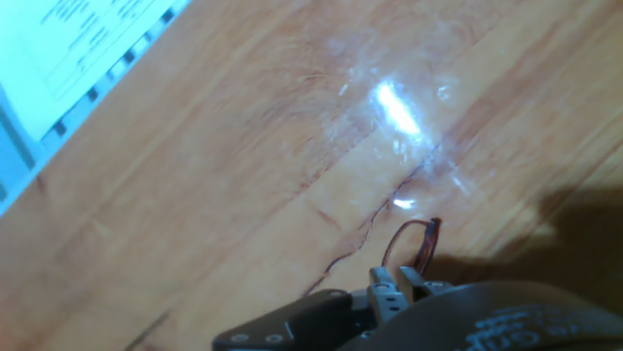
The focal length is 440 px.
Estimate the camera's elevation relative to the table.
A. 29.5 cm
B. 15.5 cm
A

